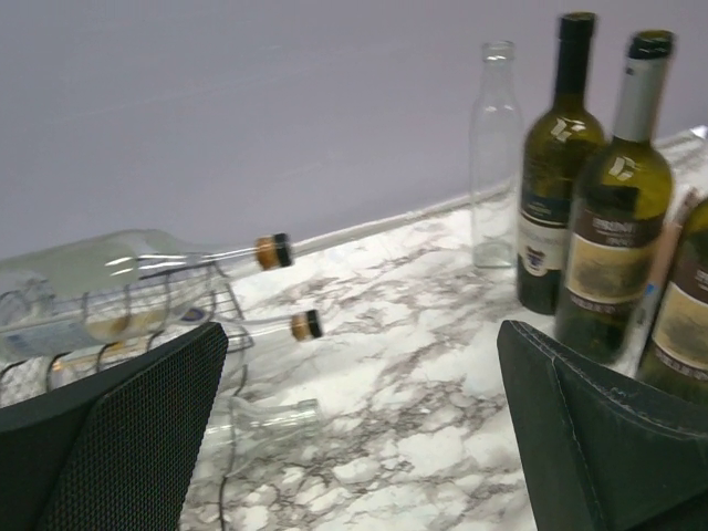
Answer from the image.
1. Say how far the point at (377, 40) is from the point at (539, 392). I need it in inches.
22.1in
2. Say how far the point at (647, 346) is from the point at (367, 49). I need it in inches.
17.7in
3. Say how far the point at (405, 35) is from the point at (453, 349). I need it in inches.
15.1in
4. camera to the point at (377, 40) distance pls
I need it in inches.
22.9in
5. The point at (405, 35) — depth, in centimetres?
58.7cm
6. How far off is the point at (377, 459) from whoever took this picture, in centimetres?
41.4cm
